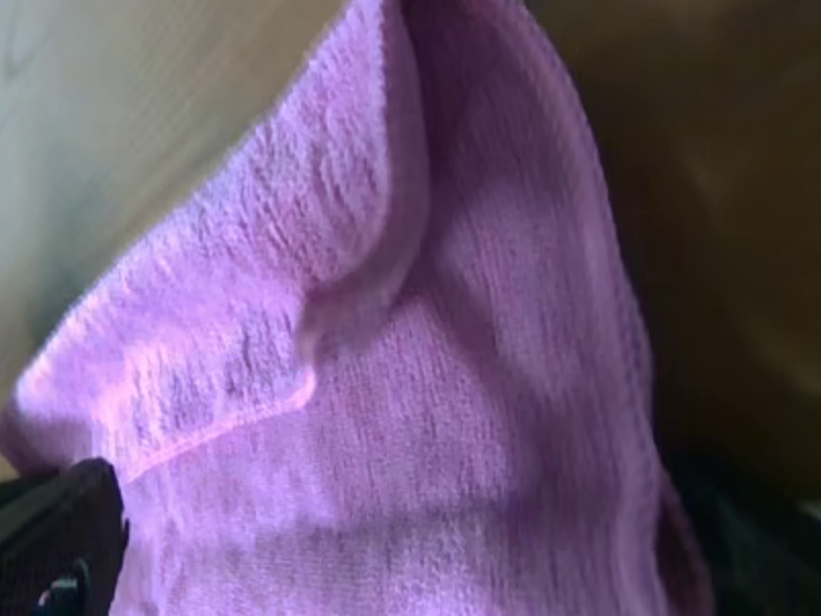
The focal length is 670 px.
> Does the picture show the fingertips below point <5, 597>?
no
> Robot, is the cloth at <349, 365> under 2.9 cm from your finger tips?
no
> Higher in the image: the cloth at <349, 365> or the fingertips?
the cloth at <349, 365>
